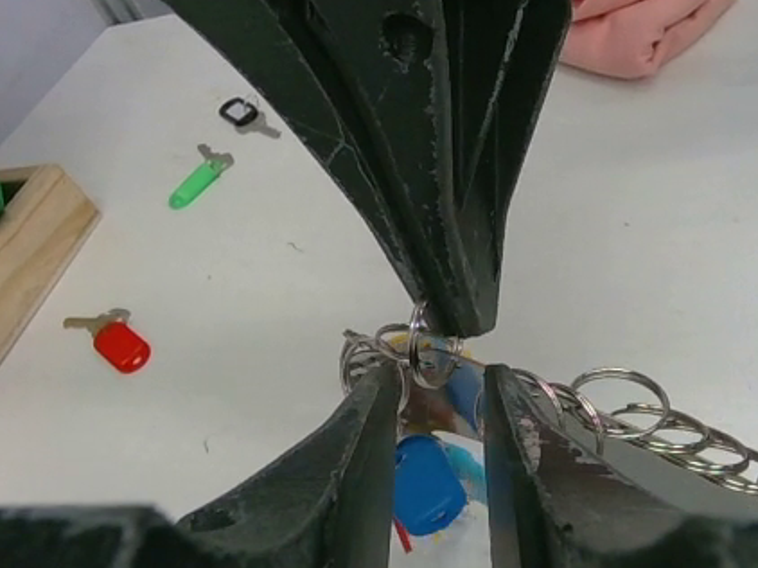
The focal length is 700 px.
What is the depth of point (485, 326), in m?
0.16
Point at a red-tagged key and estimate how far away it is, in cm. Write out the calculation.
Pixel: (117, 342)
Endpoints: (97, 351), (129, 312)
Apparent size = sqrt((129 - 97)**2 + (351 - 312)**2) = 50 px
Physical size ~ 3.1 cm
Distance from the camera = focal length * physical size / apparent size = 700 * 3.1 / 50 = 43.4 cm
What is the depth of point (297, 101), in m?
0.12
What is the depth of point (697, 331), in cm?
31.3
